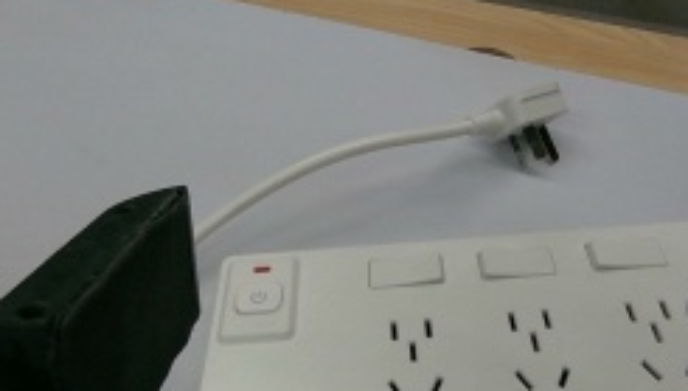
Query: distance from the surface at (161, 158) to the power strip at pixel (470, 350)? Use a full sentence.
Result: Measured in 3D, the distance from the surface at (161, 158) to the power strip at pixel (470, 350) is 21.0cm.
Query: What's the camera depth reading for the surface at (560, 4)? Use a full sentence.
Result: The z-distance from the camera to the surface at (560, 4) is 162.9cm.
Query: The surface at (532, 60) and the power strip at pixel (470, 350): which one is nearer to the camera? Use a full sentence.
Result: In the depth comparison of the surface at (532, 60) and the power strip at pixel (470, 350), the closer one is the power strip at pixel (470, 350).
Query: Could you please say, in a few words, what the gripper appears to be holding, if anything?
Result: Nothing that can be seen.
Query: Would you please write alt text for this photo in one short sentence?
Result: A white power strip and its plug lie on a pale surface, with a dark gripper finger at the left.
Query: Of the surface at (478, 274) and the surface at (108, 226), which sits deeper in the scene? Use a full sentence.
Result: Of the surface at (478, 274) and the surface at (108, 226), the one sitting further away is the surface at (478, 274).
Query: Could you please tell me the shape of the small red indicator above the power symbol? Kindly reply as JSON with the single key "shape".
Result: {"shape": "rectangle"}
